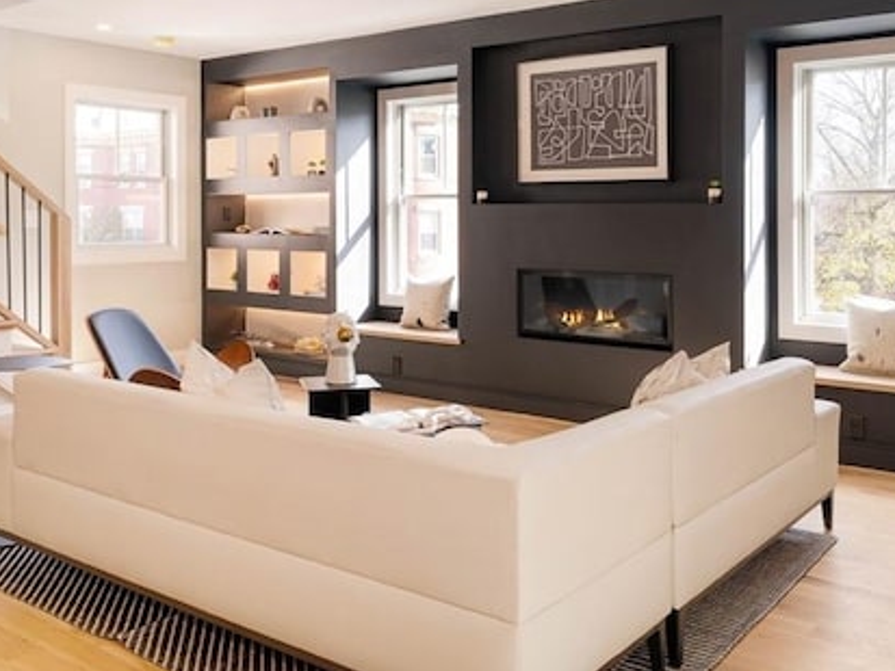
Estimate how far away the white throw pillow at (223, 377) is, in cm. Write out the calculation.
Edges: (181, 366), (280, 390)
True size ~ 34.3 cm
Apparent size = sqrt((280 - 181)**2 + (390 - 366)**2) = 102 px
Focal length ~ 900 px
Distance = focal length * true size / apparent size = 900 * 34.3 / 102 = 302.6 cm
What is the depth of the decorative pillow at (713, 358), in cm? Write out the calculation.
Edges: (690, 363), (730, 345)
True size ~ 16.4 cm
Apparent size = sqrt((730 - 690)**2 + (363 - 345)**2) = 44 px
Distance = focal length * true size / apparent size = 900 * 16.4 / 44 = 335.5 cm
